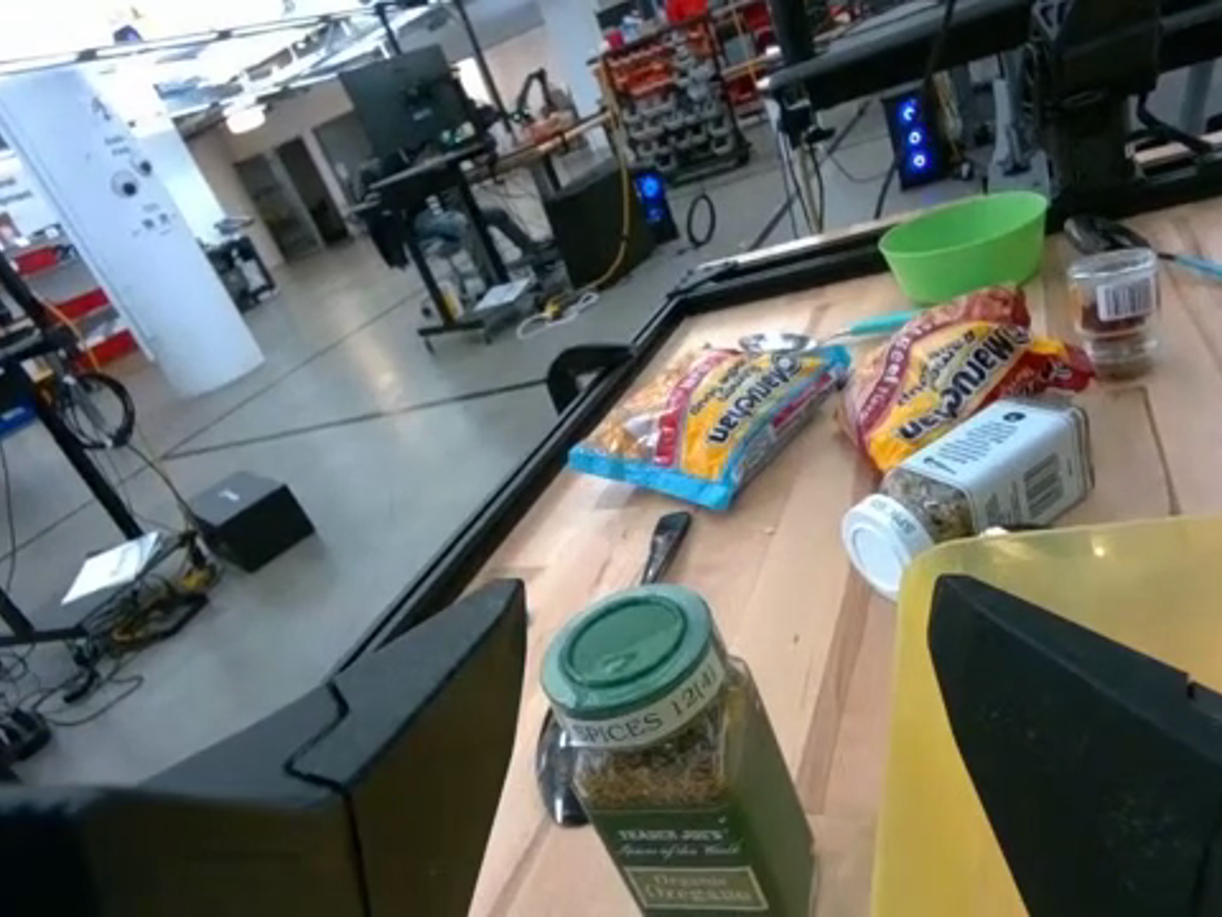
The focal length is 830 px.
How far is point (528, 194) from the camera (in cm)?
521.7
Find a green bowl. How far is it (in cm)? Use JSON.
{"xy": [961, 250], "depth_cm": 55.8}
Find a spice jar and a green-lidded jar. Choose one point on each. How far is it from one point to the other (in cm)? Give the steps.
Spice jar: at (1006, 472), depth ≈ 32.5 cm
Green-lidded jar: at (683, 785), depth ≈ 20.0 cm
Offset in the image plane ≈ 15.2 cm
Depth offset = 32.5 - 20.0 = 12.5 cm
Straight-line distance = √(offset in the image plane² + depth offset²) = √(15.2² + 12.5²) = 19.7 cm
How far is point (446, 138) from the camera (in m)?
4.196
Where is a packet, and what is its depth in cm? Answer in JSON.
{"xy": [706, 421], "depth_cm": 46.5}
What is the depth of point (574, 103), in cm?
494.1
